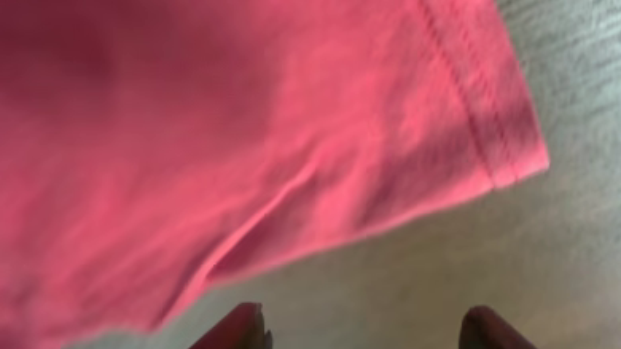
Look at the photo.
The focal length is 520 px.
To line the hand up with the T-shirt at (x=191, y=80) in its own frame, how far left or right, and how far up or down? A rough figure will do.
4 centimeters to the left, 3 centimeters up
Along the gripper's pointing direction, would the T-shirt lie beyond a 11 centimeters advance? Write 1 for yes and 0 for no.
0
